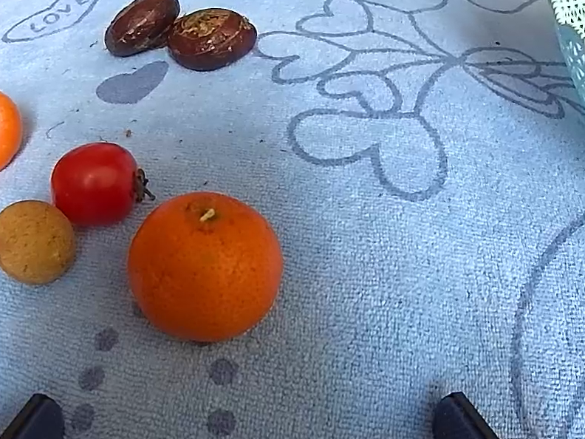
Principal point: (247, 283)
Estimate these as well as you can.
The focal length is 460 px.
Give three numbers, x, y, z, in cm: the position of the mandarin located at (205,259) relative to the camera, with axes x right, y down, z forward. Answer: (-0.9, -0.3, 10.2)
